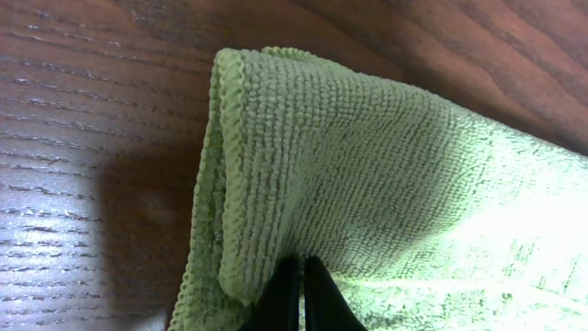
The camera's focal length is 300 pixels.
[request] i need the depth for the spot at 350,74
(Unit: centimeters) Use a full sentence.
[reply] The spot at 350,74 appears at a camera distance of 8.4cm.
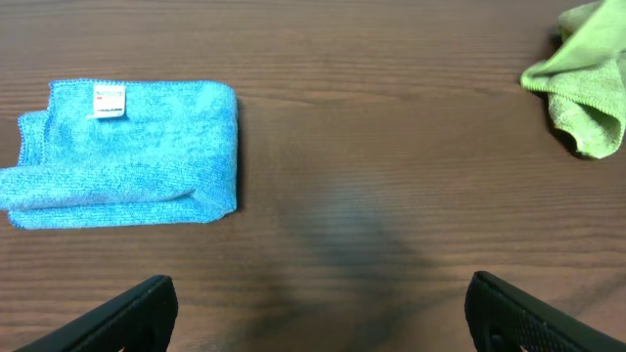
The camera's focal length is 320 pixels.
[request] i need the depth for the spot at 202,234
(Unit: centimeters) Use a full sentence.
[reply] The spot at 202,234 appears at a camera distance of 22.3cm.
